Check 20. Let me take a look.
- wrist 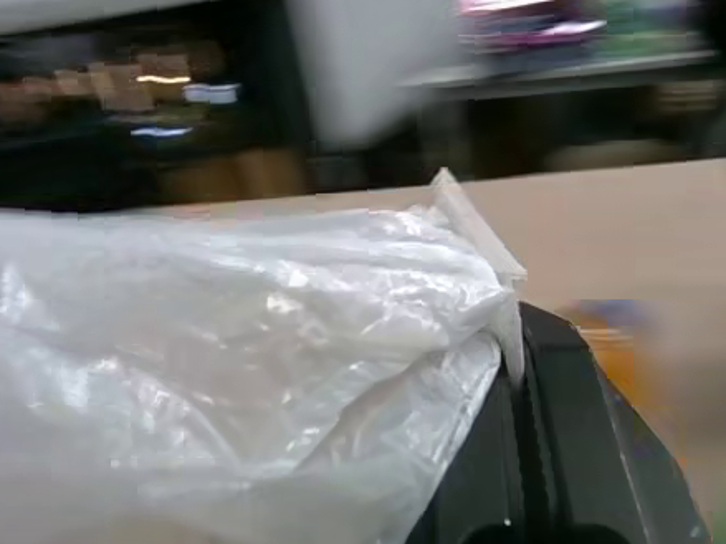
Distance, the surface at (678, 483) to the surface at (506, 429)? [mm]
19 millimeters

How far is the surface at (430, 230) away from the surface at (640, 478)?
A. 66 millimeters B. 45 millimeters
B. 45 millimeters

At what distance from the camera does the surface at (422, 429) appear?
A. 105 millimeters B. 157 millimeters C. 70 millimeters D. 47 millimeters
C. 70 millimeters

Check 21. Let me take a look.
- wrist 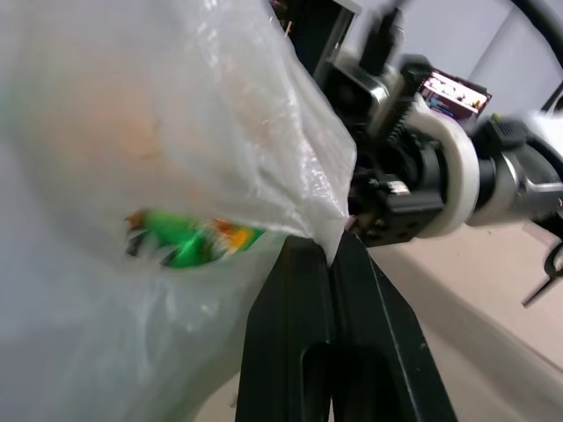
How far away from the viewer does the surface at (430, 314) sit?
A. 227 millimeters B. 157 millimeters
A. 227 millimeters

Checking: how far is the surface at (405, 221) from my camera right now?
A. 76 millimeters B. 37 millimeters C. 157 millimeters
C. 157 millimeters

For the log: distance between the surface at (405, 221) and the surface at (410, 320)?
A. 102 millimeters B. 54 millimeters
A. 102 millimeters

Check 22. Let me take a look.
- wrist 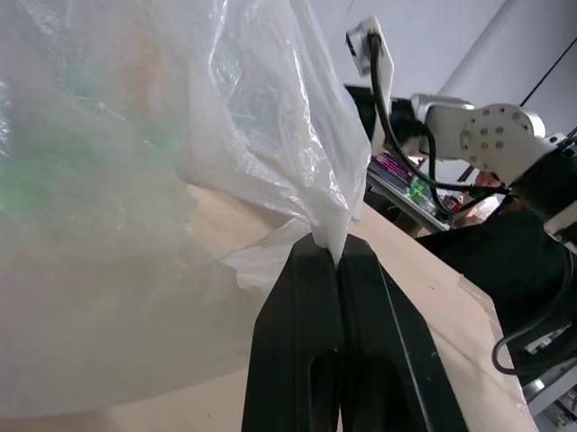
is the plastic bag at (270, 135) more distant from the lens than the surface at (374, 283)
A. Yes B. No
A. Yes

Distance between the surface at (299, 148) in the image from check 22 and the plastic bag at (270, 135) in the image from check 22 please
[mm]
8 millimeters

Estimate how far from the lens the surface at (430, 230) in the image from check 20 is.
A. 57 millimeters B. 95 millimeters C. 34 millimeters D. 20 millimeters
B. 95 millimeters

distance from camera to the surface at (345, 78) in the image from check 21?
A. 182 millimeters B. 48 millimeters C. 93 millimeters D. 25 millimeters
A. 182 millimeters

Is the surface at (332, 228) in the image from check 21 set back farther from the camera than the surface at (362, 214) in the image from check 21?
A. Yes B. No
B. No

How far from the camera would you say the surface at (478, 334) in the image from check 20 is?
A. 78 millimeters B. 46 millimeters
A. 78 millimeters

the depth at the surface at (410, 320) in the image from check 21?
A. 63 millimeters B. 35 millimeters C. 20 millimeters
A. 63 millimeters

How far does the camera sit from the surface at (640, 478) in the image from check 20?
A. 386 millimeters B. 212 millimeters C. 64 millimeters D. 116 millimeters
C. 64 millimeters

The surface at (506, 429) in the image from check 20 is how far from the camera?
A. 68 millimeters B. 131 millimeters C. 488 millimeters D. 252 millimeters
A. 68 millimeters

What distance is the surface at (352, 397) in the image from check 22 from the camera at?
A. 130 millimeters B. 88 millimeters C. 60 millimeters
C. 60 millimeters

